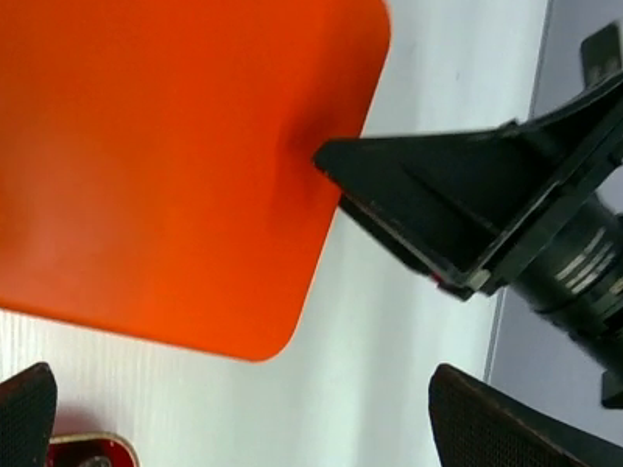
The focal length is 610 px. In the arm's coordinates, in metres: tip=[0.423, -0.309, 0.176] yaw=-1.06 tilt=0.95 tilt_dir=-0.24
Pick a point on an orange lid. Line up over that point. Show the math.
Orange lid: at (103, 111)
Spot straight below the gripper: (74, 322)
Gap right in the image ≈ 0.014 m
Gap up in the image ≈ 0.069 m
Image right, in the arm's axes = (cos(yaw), sin(yaw)) = (cos(-1.06), sin(-1.06)) = (0.489, -0.872)
Image up, in the arm's axes = (-sin(yaw), cos(yaw)) = (0.872, 0.489)
Move = gap right * image right + gap up * image up = 0.014 * (0.489, -0.872) + 0.069 * (0.872, 0.489) = (0.067, 0.022) m
New position = tip + move = (0.423, -0.309) + (0.067, 0.022) = (0.490, -0.287) m
Length of the move = sqrt(0.067^2 + 0.022^2) = 0.071 m
Lined up to begin with (within 0.02 m)? 0.071 >= 0.02, so no
